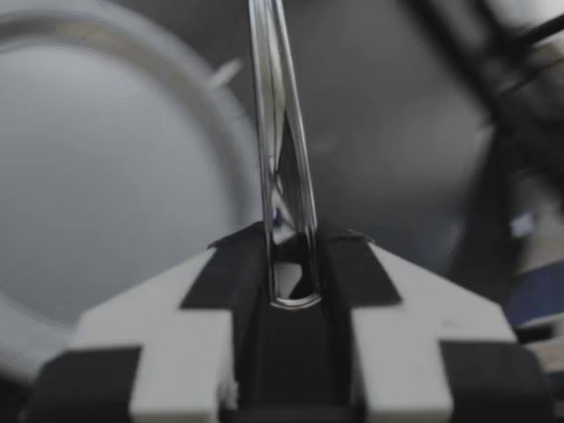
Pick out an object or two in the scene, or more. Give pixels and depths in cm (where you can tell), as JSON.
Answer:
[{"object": "plate", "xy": [89, 177], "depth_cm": 34.3}, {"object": "fork handle", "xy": [279, 132]}]

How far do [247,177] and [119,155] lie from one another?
9.5cm

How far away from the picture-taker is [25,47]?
1.100 feet

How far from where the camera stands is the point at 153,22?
41.2 cm

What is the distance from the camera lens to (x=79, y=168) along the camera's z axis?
0.341 metres

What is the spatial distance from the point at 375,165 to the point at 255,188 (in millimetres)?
181

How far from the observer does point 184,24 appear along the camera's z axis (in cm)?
43.2

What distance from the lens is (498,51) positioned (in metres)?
0.846

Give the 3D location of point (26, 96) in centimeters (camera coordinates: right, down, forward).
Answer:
(-16.0, -6.6, 32.9)

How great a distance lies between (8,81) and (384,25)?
0.436 meters

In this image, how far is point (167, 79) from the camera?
39.7cm

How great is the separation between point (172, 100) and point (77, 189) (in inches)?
3.96

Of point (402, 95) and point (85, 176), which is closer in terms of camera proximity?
point (85, 176)

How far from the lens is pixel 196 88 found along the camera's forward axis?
0.408 m

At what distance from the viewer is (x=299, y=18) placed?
1.789 ft

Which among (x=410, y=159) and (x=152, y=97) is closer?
(x=152, y=97)

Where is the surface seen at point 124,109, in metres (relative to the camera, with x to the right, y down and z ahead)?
(-0.115, -0.065, 0.371)

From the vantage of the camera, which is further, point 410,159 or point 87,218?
point 410,159
